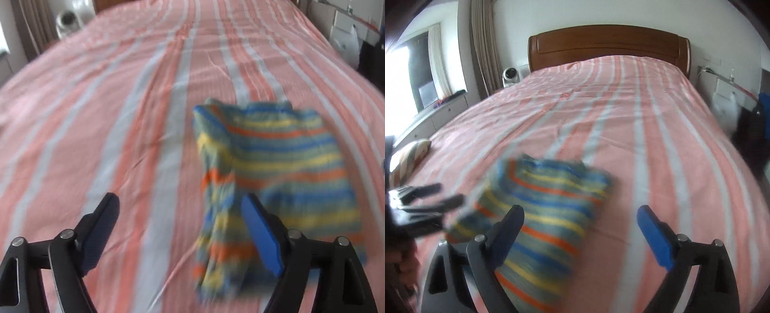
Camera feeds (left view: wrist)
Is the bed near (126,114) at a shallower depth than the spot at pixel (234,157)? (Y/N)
N
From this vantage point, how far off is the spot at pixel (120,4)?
112.8 cm
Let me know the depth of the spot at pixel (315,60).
46.2 cm
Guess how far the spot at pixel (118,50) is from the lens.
49.1 cm
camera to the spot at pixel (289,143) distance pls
23.4 cm
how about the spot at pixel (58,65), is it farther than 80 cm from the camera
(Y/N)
N
